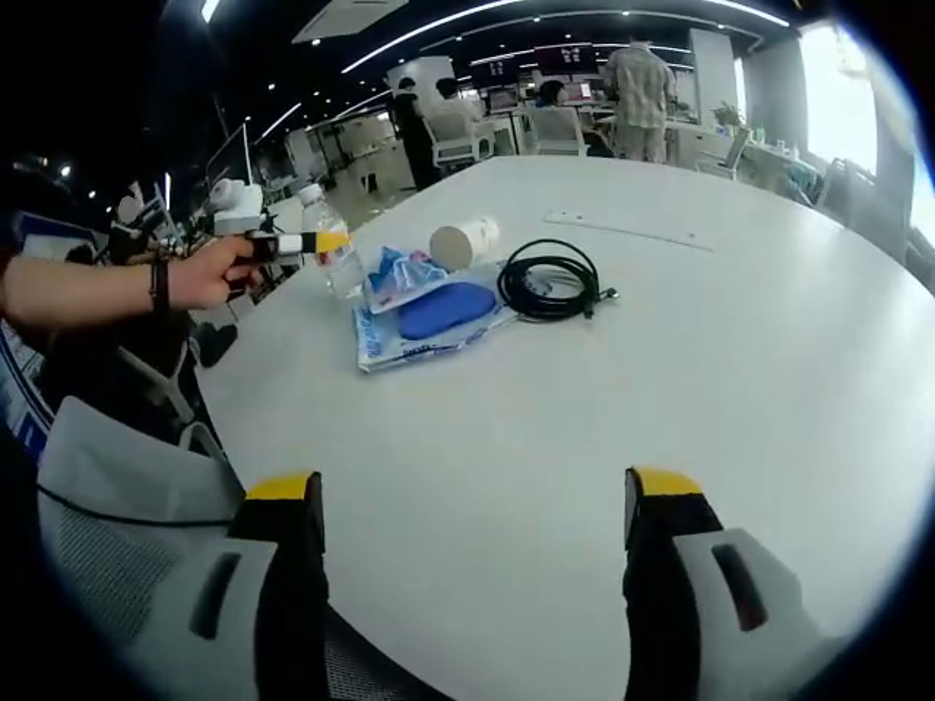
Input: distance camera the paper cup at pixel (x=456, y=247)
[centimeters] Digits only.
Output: 37.8
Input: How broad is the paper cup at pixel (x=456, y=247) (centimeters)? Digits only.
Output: 5.2
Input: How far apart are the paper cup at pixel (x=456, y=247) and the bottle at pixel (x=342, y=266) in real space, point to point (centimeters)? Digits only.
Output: 16.3
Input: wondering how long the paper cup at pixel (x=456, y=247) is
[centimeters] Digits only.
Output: 9.6
